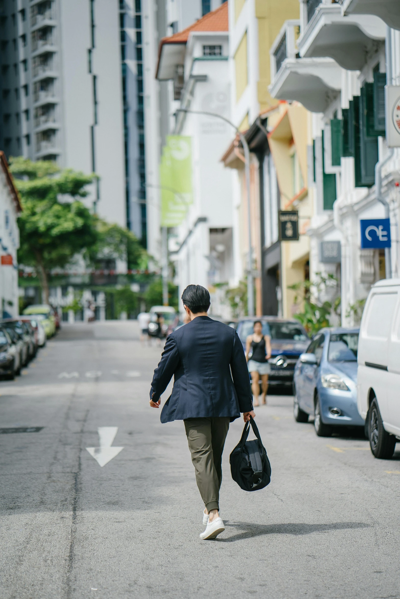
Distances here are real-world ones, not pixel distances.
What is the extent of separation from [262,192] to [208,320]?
108ft

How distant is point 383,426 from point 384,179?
991cm

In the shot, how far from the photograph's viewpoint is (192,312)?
6082mm

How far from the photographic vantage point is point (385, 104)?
614 inches

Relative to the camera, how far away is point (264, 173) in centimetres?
3781

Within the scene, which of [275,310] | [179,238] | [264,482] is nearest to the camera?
[264,482]

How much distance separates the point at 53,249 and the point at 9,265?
8.54 m

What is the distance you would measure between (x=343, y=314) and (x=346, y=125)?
543 centimetres

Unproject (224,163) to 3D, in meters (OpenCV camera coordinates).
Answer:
(1.31, -7.37, 45.72)

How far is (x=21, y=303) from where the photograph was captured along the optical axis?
66062 millimetres

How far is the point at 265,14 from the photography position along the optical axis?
1548 inches

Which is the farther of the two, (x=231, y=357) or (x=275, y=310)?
(x=275, y=310)

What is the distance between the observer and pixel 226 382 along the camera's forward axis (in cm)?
599

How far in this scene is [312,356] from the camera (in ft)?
40.3

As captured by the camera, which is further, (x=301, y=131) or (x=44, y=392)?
(x=301, y=131)

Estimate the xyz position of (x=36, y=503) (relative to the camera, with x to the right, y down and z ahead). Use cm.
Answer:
(-139, 174, 718)

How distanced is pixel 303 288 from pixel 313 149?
8.31m

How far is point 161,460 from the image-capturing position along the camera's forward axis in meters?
9.63

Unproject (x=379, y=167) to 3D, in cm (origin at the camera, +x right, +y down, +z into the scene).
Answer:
(353, -261, 1664)

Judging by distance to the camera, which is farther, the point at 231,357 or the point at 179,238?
the point at 179,238

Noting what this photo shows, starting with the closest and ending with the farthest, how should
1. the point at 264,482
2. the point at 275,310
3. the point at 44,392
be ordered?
the point at 264,482 < the point at 44,392 < the point at 275,310

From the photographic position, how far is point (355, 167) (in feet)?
64.0

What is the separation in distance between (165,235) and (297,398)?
5816 centimetres
